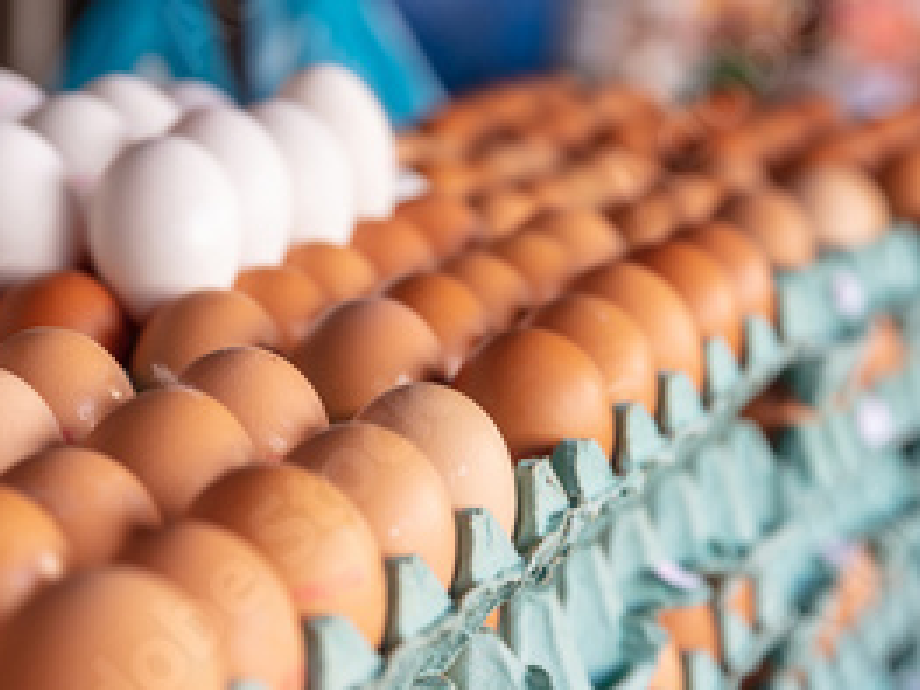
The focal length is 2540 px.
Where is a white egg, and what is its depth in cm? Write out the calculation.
Pixel: (162, 222)
Endpoints: (145, 316), (180, 138)
Apparent size = sqrt((180 - 145)^2 + (316 - 138)^2) = 181 px
Real size: about 4.8 cm
Depth = focal length * real size / apparent size = 2540 * 4.8 / 181 = 67.4 cm
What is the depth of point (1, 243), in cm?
67.8
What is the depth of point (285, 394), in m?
0.58
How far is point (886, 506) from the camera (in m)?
0.97
